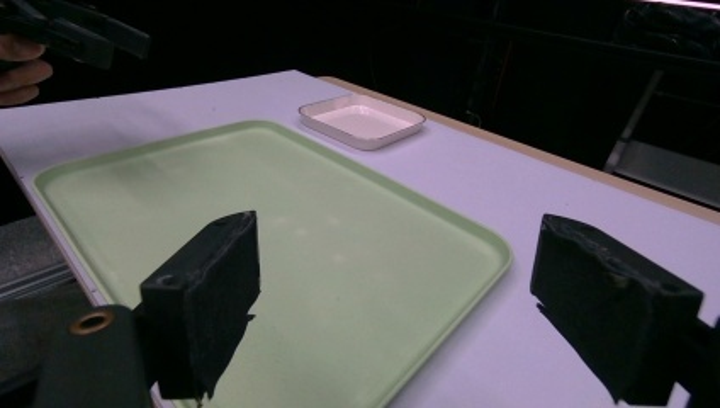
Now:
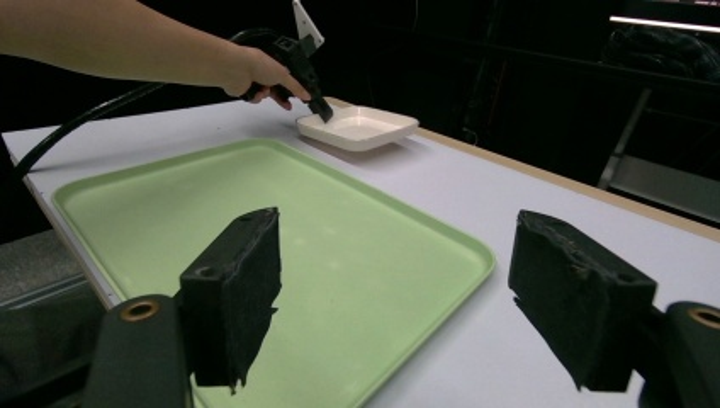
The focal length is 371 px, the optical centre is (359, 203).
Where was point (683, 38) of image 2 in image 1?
[701, 17]
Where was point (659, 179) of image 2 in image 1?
[666, 165]
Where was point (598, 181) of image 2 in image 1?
[604, 165]
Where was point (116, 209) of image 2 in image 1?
[102, 196]
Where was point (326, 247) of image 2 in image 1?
[330, 238]
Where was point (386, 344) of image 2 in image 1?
[397, 347]
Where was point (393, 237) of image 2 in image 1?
[401, 227]
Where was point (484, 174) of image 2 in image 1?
[495, 159]
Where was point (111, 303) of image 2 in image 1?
[95, 299]
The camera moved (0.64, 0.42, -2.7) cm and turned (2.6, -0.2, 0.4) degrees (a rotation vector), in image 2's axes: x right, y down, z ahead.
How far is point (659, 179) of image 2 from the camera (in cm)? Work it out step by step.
Same point in image 1: (666, 165)
Lens distortion: small
Without the rotation = (666, 165) rotated by (-2.6, 0.2, -0.4) degrees = (667, 180)
Disparity in x = 667 - 659 = 8 px, too small to triangulate
Estimated depth ≈ 153.8 cm
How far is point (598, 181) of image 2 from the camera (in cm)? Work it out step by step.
Same point in image 1: (604, 165)
Lens distortion: small
Without the rotation = (604, 165) rotated by (-2.6, 0.2, -0.4) degrees = (605, 180)
Disparity in x = 605 - 598 = 7 px, too small to triangulate
Estimated depth ≈ 163.1 cm
